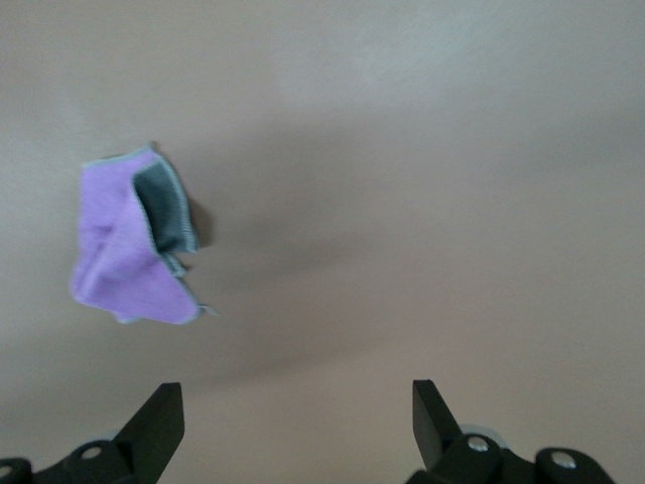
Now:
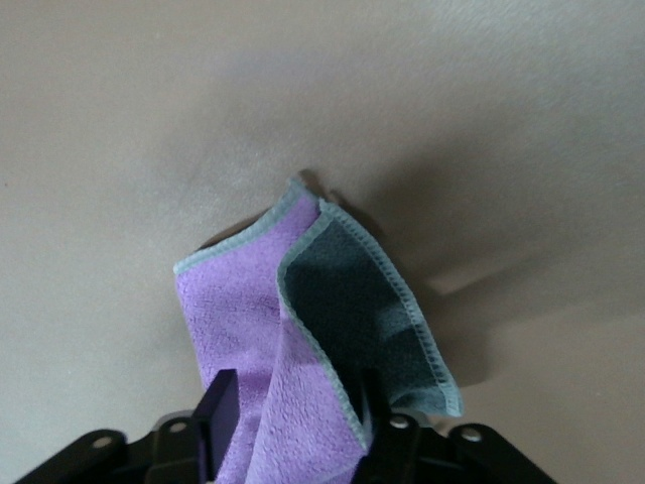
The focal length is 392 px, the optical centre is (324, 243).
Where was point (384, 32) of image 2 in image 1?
[190, 103]
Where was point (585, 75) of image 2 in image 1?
[247, 137]
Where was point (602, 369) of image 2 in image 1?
[250, 245]
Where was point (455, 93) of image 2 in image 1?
[210, 130]
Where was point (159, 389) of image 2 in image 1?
[47, 233]
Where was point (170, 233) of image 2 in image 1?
[84, 150]
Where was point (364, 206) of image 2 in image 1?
[175, 163]
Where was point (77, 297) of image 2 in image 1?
[13, 171]
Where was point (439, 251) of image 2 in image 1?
[198, 185]
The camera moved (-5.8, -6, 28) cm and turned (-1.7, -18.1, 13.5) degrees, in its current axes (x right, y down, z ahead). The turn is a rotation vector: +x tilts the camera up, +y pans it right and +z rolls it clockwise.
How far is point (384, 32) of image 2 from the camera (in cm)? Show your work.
Same point in image 1: (190, 103)
Lens distortion: small
Without the rotation = (190, 103) rotated by (1.7, 18.1, -13.5) degrees = (289, 119)
Disparity in x = 289 - 384 = -95 px
Pixels from centre = 289 - 324 = -35 px
Depth = (focal length * move right - pixels from centre * move ahead) / disparity = (392 * (-5.8) - (-35) * 28) / (-95) = (-2273.6 - (-980)) / (-95) = -1293.6 / (-95) = 13.6 cm
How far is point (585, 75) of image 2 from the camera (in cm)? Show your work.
Same point in image 1: (247, 137)
Lens distortion: small
Without the rotation = (247, 137) rotated by (1.7, 18.1, -13.5) degrees = (347, 133)
Disparity in x = 347 - 585 = -238 px
Pixels from centre = 347 - 324 = 23 px
Depth = (focal length * move right - pixels from centre * move ahead) / disparity = (392 * (-5.8) - 23 * 28) / (-238) = (-2273.6 - 644) / (-238) = -2917.6 / (-238) = 12.3 cm
